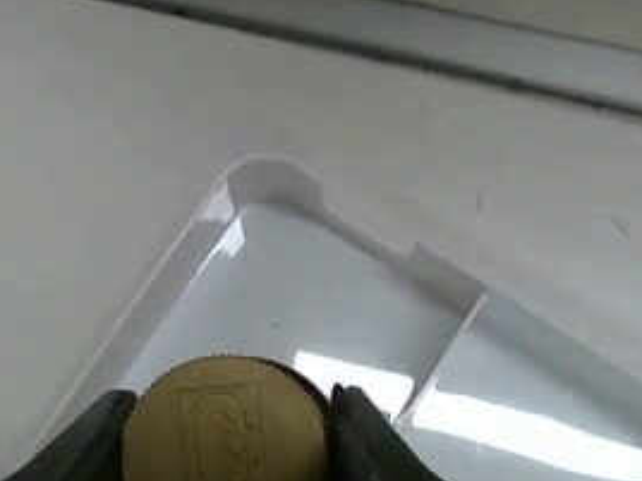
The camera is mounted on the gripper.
The spot at 1,254 is how far from the camera (centimeters)?
30.3 centimetres.

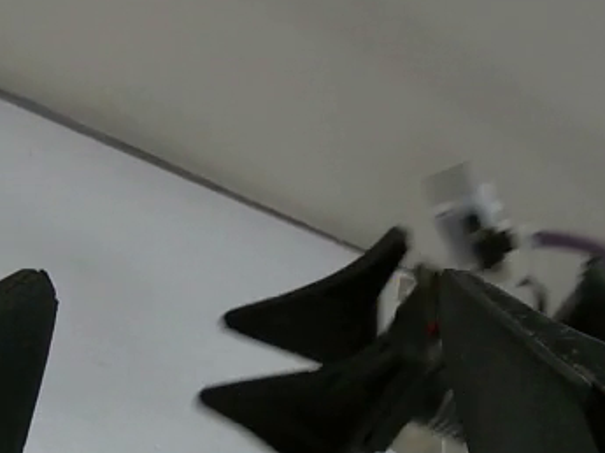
The spot at 379,355 is how far from the camera (centimeters)?
31.3 centimetres.

